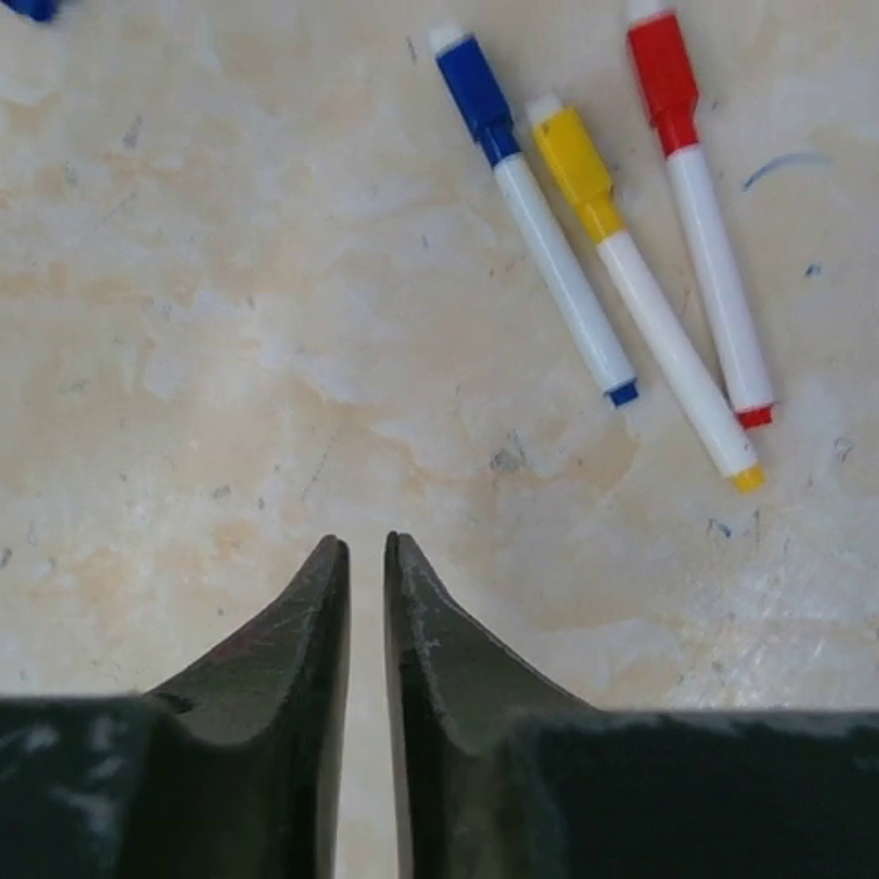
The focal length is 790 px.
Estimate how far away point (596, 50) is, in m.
0.210
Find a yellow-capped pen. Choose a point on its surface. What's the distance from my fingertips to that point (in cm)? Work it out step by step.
Where the fingertips would meet: pixel (367, 554), depth ≈ 14.9 cm
Yellow-capped pen: pixel (568, 151), depth ≈ 19.9 cm
Ahead = object depth − fingertip depth = 19.9 − 14.9 = 5.0 cm
Right of the fingertips ≈ 4.9 cm
Down from the fingertips ≈ -9.5 cm
Distance = √(ahead² + right² + down²) = √(5.0² + 4.9² + (-9.5)²) = 11.8 cm
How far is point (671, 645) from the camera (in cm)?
20.7
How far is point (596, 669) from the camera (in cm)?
21.2
